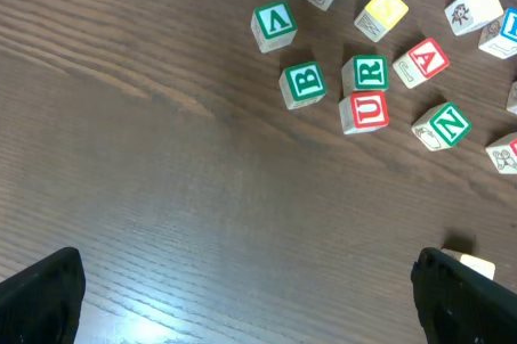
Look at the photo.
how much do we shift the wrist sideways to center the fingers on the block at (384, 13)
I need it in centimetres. right 12.1cm
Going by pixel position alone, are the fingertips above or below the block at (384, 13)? below
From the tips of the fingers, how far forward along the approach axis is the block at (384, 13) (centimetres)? 26.9cm
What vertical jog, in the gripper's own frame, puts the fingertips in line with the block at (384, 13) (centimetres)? up 2.9cm
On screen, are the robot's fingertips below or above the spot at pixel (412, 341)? above
